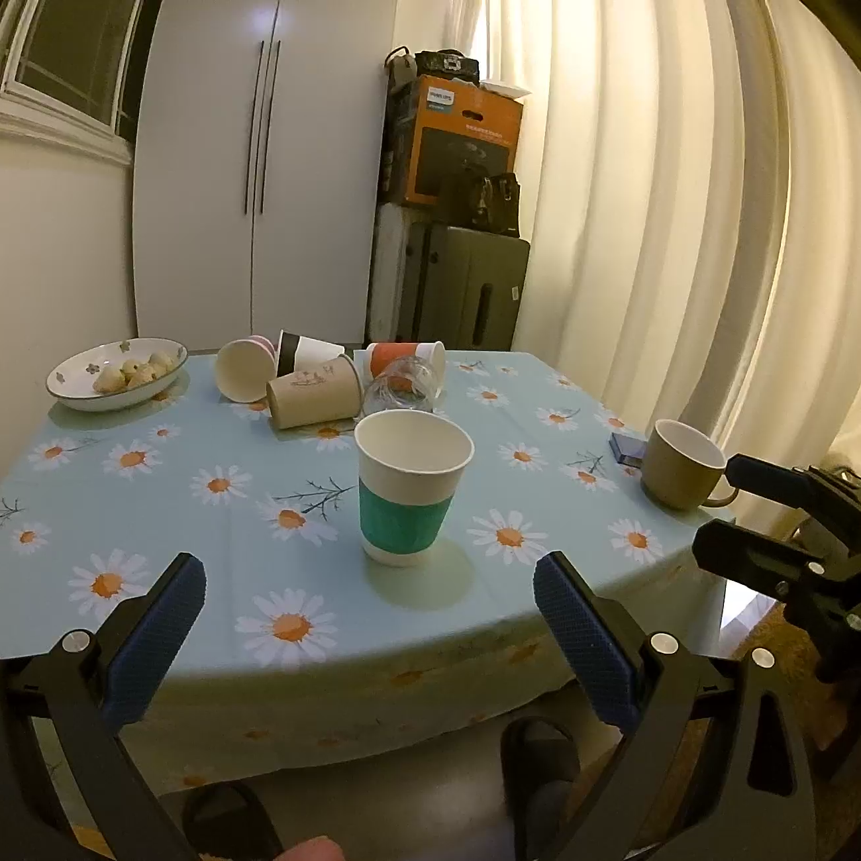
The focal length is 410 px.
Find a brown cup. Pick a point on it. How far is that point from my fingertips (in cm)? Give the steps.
Where the fingertips would meet: pixel (371, 550), depth ≈ 13.1 cm
Brown cup: pixel (323, 393), depth ≈ 40.0 cm
Ahead = object depth − fingertip depth = 40.0 − 13.1 = 26.9 cm
Right of the fingertips ≈ -4.8 cm
Down from the fingertips ≈ -8.5 cm
Distance = √(ahead² + right² + down²) = √(26.9² + (-4.8)² + (-8.5)²) = 28.6 cm
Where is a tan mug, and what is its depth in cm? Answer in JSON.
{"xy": [684, 464], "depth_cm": 31.8}
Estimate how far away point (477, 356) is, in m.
0.681
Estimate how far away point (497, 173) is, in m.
1.243
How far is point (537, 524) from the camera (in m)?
0.326
